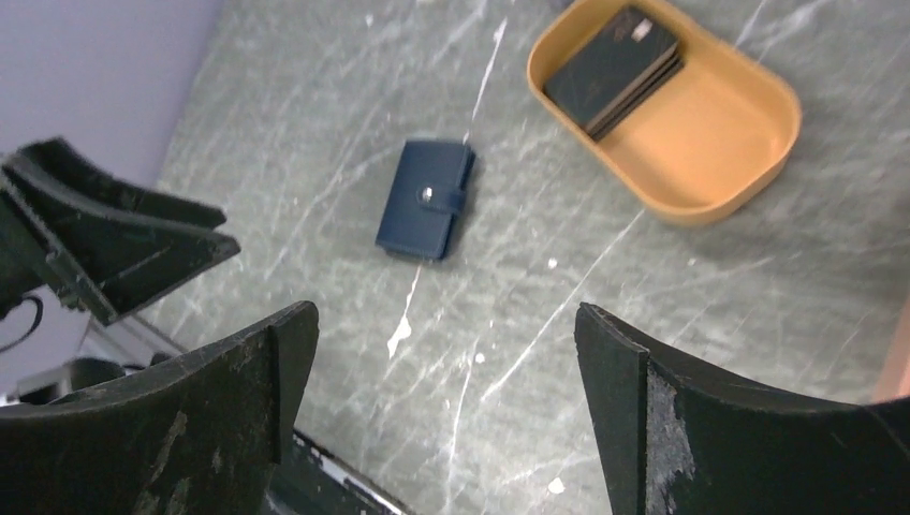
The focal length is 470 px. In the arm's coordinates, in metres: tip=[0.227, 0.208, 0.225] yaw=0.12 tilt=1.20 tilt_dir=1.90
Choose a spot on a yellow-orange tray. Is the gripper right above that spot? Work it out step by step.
Yellow-orange tray: pixel (713, 145)
Going straight down, the gripper lands at: (600, 354)
Offset right in the picture: about 0.089 m
Offset up in the picture: about 0.138 m
Picture right, in the arm's axes = (cos(yaw), sin(yaw)) = (cos(0.12), sin(0.12)) = (0.993, 0.120)
Picture up, in the arm's axes = (-sin(yaw), cos(yaw)) = (-0.120, 0.993)
Move = offset right * picture right + offset up * picture up = 0.089 * (0.993, 0.120) + 0.138 * (-0.120, 0.993) = (0.072, 0.148) m
New position = tip + move = (0.227, 0.208) + (0.072, 0.148) = (0.299, 0.356) m
Length of the move = sqrt(0.072^2 + 0.148^2) = 0.165 m
Lined up (within 0.02 m)? 0.165 >= 0.02, so no
